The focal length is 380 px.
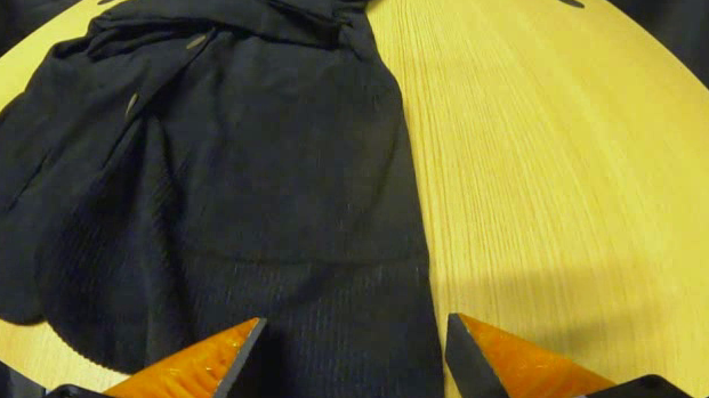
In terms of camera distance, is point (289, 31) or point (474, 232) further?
point (289, 31)

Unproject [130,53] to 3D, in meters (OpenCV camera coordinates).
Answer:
(-0.217, -0.163, 0.295)

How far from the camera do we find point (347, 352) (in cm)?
14.1

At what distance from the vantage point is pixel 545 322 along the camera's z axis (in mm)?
147

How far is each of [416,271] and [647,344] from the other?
5.32 inches

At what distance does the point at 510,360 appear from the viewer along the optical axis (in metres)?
0.101

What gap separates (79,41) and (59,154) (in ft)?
0.727

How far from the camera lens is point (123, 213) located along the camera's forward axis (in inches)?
6.58

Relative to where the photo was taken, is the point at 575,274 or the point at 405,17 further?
the point at 405,17

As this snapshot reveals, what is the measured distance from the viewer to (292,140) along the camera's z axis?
21.8 centimetres

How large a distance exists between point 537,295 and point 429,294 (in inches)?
2.06

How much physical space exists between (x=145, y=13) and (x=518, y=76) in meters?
0.368

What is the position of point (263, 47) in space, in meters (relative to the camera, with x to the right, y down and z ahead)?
(-0.079, -0.152, 0.300)

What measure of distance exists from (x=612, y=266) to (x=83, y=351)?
0.268 m

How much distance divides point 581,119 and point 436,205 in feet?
0.540

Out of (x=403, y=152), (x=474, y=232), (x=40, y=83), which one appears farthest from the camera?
(x=40, y=83)

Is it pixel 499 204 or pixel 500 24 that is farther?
pixel 500 24

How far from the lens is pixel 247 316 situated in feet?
0.488

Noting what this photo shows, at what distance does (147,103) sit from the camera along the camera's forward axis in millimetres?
224

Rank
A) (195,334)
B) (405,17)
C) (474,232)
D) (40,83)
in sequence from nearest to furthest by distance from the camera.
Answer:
(195,334), (474,232), (40,83), (405,17)

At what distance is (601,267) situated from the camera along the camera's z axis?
16.4 centimetres

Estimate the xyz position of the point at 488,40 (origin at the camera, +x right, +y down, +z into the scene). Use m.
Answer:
(0.136, -0.183, 0.335)

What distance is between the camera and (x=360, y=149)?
212 millimetres
